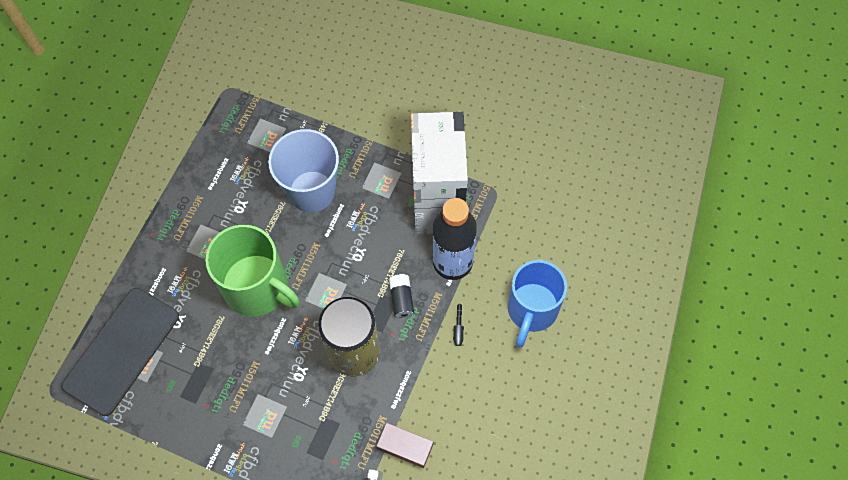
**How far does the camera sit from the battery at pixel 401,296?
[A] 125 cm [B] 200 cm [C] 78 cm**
[A] 125 cm

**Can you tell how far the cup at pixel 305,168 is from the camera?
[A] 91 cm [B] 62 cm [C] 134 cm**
[C] 134 cm

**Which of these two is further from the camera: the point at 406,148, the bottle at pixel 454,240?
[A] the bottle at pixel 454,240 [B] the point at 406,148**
[B] the point at 406,148

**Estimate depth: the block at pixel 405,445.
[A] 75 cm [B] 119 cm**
[B] 119 cm

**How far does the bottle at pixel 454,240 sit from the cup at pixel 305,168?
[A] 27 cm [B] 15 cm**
[A] 27 cm

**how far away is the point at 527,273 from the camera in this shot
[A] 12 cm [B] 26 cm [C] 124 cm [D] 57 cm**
[C] 124 cm

